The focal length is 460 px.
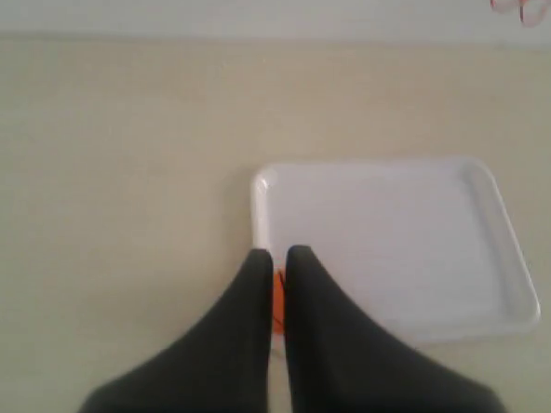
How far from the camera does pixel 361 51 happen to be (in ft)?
1.99

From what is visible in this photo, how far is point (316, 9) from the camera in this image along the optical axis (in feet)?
1.78

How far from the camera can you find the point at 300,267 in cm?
10.3

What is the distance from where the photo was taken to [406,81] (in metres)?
0.59

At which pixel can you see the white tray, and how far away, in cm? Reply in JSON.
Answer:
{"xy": [393, 246], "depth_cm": 47.0}

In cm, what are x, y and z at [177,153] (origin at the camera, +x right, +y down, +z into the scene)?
(-10.9, -6.0, 50.9)

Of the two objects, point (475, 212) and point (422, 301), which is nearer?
point (422, 301)

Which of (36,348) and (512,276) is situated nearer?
(36,348)

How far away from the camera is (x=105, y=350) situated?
1.335 feet

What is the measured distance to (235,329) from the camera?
0.255 feet

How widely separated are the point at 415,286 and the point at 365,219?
0.271 feet

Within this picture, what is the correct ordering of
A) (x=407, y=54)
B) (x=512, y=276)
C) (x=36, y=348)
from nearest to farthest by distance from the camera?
(x=36, y=348) → (x=512, y=276) → (x=407, y=54)

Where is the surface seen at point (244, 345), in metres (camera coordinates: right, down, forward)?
(-0.005, 0.021, 0.072)

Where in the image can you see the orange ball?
(278, 299)

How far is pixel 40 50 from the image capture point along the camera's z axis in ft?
1.87

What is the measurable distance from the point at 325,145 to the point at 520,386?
300 mm

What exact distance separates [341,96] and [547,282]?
303 mm

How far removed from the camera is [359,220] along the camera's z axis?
482 millimetres

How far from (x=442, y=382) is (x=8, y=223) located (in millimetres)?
487
